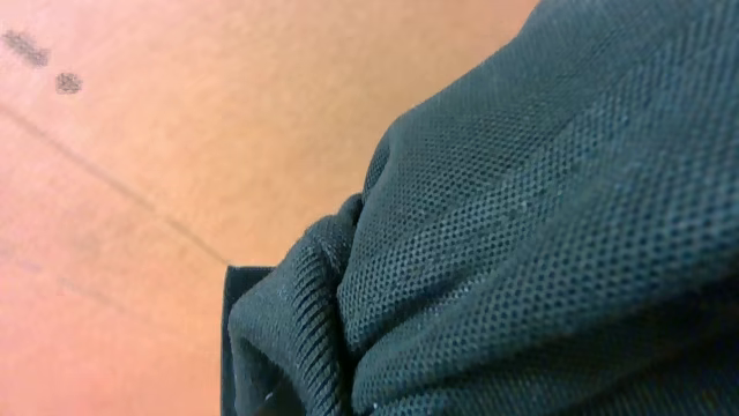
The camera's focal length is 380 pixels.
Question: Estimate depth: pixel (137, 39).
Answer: I'd say 216 millimeters.

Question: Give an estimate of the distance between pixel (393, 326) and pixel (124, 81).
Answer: I'd say 251 millimeters.

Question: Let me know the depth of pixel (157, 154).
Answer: The depth is 267 millimeters.

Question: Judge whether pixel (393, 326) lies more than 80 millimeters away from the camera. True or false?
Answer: False.

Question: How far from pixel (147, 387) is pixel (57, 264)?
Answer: The distance is about 256 millimeters.

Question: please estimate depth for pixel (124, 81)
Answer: It's 232 millimeters away.

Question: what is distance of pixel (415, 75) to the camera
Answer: That's 236 millimeters.

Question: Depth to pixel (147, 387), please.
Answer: Roughly 505 millimeters from the viewpoint.

